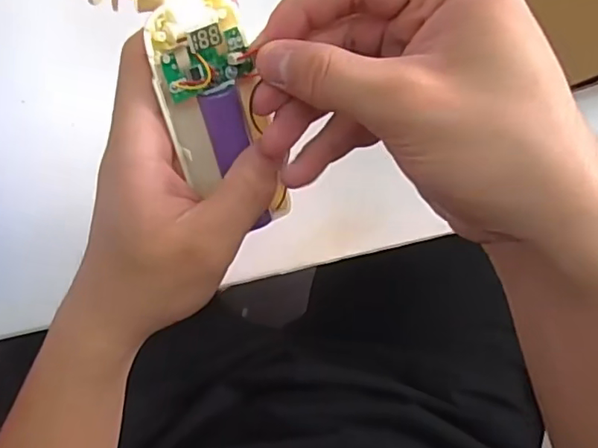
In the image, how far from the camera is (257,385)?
453 mm

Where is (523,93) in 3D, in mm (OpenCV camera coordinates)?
(70, -42, 190)

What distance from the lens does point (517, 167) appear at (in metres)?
0.193

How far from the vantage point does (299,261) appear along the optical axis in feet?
1.120

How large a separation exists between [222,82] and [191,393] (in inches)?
11.67

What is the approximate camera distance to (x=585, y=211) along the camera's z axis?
0.640 feet

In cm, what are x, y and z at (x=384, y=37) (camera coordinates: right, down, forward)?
(3.2, -7.4, 22.8)

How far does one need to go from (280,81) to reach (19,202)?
0.205m

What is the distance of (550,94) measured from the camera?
0.636 feet

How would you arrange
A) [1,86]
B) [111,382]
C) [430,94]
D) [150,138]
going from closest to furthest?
[430,94]
[150,138]
[111,382]
[1,86]

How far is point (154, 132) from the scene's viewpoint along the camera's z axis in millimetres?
222

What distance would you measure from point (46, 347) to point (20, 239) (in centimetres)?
8.9

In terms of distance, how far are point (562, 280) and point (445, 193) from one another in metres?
0.052

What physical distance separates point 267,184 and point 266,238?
114 mm

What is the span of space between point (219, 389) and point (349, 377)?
107mm

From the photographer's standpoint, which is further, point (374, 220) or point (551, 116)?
point (374, 220)

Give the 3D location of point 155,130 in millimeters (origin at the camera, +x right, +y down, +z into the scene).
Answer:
(-60, -38, 222)

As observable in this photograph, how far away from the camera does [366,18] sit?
0.739 ft

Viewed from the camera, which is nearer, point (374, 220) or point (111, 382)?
point (111, 382)

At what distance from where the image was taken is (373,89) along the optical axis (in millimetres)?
194

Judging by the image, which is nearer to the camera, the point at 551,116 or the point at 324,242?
the point at 551,116

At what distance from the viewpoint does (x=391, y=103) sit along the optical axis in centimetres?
19.3

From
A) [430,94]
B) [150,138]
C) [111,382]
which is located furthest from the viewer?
[111,382]
